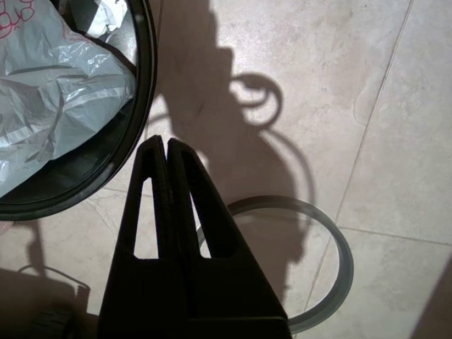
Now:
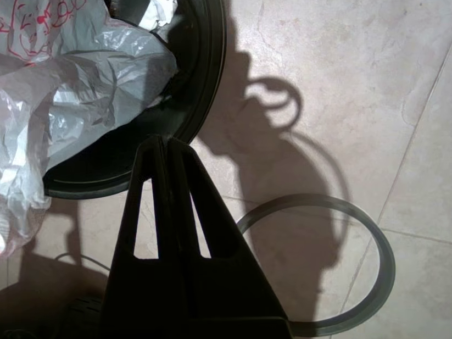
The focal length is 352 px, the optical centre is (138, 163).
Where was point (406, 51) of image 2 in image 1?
[354, 52]
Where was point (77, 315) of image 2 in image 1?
[41, 329]
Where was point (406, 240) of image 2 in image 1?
[362, 237]
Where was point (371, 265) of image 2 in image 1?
[331, 263]
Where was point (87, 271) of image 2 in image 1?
[51, 282]
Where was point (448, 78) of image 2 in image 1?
[394, 78]
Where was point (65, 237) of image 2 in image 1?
[26, 249]
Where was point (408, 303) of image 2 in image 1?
[367, 297]
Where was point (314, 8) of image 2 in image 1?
[264, 10]
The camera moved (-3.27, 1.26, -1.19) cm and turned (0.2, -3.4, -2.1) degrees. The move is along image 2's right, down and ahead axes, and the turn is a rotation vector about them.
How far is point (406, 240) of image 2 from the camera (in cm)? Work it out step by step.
In image 1: (362, 237)
Lens distortion: small
Without the rotation = (362, 237) rotated by (-0.2, 3.4, 2.1) degrees = (390, 250)
Shift in x = 390 - 406 = -16 px
Pixels from centre = 390 - 138 = 252 px
Depth = (focal length · move right - pixels from centre · move ahead) / shift = (352 · (-3.27) - 252 · (-1.19)) / (-16) = (-1151.04 - (-299.88)) / (-16) = -851.16 / (-16) = 53.2 cm
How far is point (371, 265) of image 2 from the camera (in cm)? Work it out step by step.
In image 1: (331, 263)
Lens distortion: small
Without the rotation = (331, 263) rotated by (-0.2, 3.4, 2.1) degrees = (355, 276)
Shift in x = 355 - 371 = -16 px
Pixels from centre = 355 - 138 = 217 px
Depth = (focal length · move right - pixels from centre · move ahead) / shift = (352 · (-3.27) - 217 · (-1.19)) / (-16) = (-1151.04 - (-258.23)) / (-16) = -892.81 / (-16) = 55.8 cm
